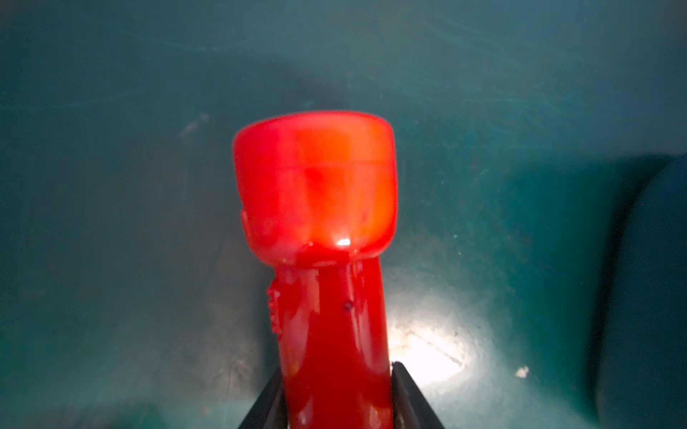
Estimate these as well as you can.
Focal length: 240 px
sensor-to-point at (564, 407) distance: 12.0 centimetres
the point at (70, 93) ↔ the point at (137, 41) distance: 2.9 centimetres
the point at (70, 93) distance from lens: 8.4 centimetres
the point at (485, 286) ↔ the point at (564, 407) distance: 7.8 centimetres
